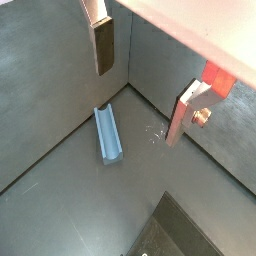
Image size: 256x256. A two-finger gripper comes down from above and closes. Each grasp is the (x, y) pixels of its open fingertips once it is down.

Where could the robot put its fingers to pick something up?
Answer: [[93, 138], [120, 130]]

